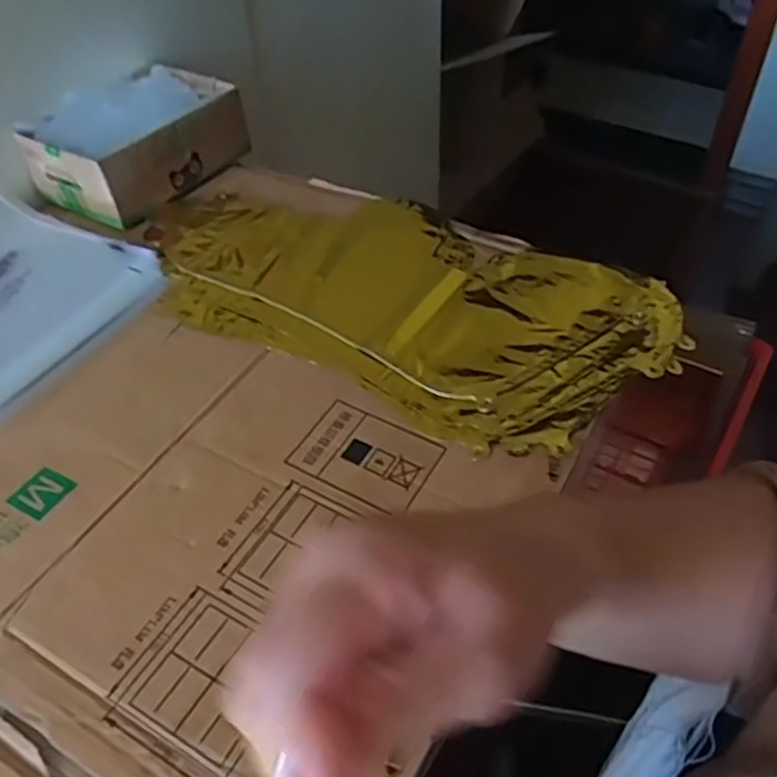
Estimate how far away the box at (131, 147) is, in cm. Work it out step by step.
Endpoints: (42, 196), (234, 85)
Actual size ≈ 21.8 cm
Size in pixels = √((234 − 42)² + (196 − 85)²) = 222 px
Focal length ≈ 720 px
Distance = focal length × actual size ÷ size in pixels = 720 × 21.8 ÷ 222 = 70.7 cm
